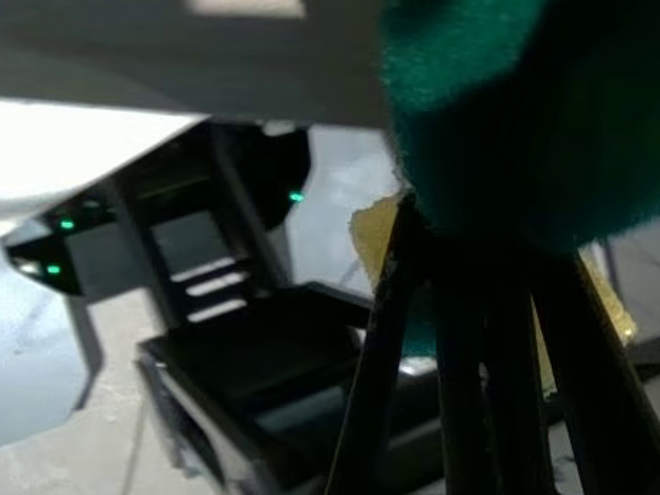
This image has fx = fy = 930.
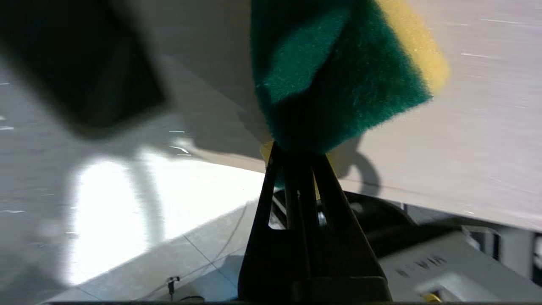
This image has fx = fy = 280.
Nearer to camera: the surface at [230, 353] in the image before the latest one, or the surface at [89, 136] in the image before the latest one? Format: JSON {"answer": "surface at [89, 136] in the image before the latest one"}
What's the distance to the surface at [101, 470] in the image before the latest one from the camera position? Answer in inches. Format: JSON {"answer_in": 53.4}
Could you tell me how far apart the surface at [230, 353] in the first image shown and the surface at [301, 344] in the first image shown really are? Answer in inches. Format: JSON {"answer_in": 2.3}
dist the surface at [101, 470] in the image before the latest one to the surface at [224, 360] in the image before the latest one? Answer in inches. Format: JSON {"answer_in": 31.8}
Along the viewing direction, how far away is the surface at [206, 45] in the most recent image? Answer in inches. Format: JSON {"answer_in": 6.2}
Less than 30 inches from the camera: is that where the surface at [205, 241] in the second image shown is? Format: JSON {"answer": false}
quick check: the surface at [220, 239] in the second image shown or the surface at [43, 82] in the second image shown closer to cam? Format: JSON {"answer": "surface at [43, 82] in the second image shown"}
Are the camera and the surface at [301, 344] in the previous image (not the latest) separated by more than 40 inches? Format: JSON {"answer": false}
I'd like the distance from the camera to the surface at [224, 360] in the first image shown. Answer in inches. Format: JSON {"answer_in": 24.7}
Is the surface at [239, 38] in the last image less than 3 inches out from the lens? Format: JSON {"answer": false}
